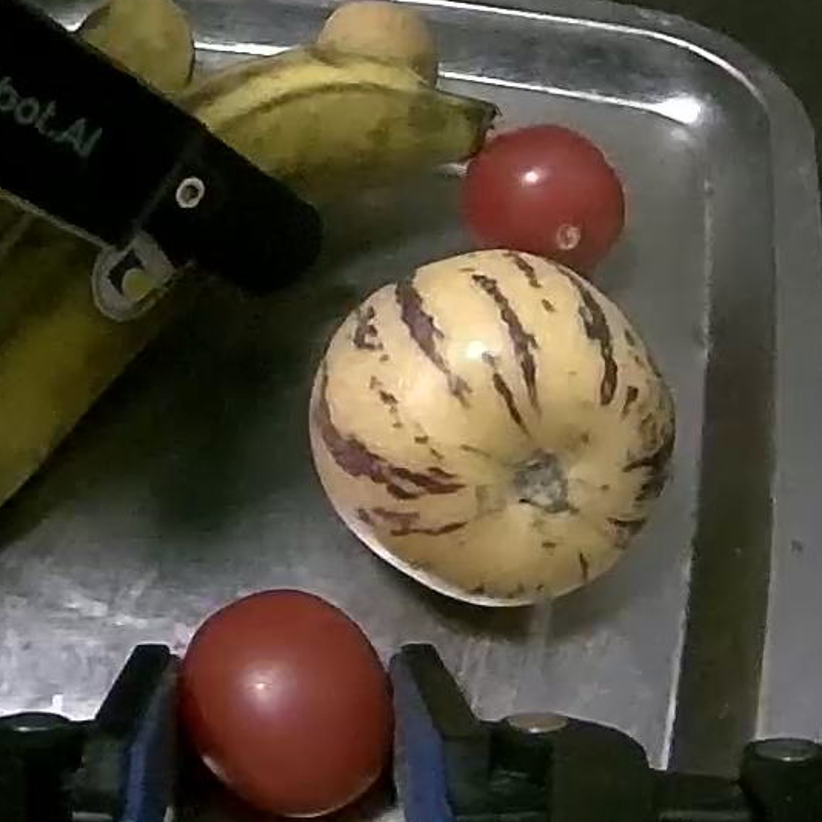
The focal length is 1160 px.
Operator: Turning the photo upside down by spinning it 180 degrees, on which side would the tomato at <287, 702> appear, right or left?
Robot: right
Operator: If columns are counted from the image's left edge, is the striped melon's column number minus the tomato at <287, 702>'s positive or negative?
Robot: positive
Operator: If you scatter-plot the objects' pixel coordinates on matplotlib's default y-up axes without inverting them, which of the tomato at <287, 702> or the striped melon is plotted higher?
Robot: the tomato
